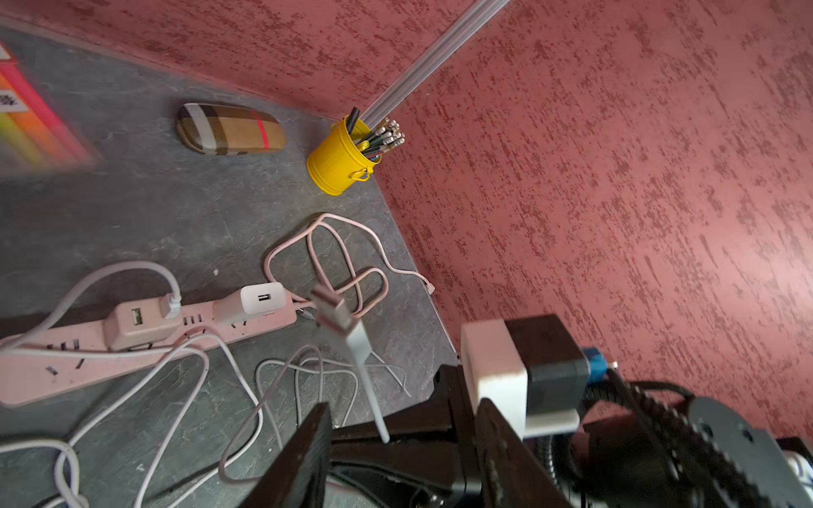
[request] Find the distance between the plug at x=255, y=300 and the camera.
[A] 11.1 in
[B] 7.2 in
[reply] A
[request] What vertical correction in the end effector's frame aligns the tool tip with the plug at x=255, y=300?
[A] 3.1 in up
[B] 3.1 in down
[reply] B
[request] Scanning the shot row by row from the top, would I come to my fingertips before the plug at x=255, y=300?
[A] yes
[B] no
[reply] B
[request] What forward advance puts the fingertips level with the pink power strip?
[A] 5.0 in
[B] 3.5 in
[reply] B
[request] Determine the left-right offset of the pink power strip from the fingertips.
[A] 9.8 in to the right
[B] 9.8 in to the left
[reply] B
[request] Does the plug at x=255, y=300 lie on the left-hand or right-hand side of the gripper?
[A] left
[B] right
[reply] A
